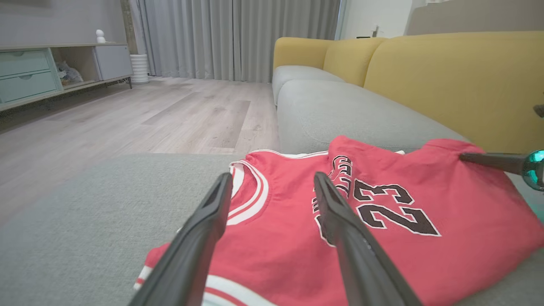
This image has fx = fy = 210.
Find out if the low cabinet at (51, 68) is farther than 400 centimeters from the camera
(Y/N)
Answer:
N
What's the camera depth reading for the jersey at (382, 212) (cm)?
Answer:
24 centimeters
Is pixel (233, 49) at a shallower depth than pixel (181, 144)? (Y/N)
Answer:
N
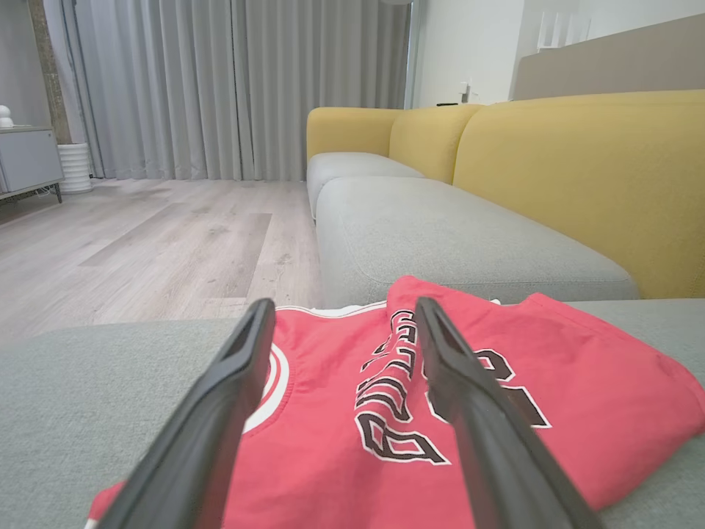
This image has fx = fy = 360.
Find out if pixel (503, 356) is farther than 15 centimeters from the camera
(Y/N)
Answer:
Y
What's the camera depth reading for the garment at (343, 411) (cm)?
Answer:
24 centimeters
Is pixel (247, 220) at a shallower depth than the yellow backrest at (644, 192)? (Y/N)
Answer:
N
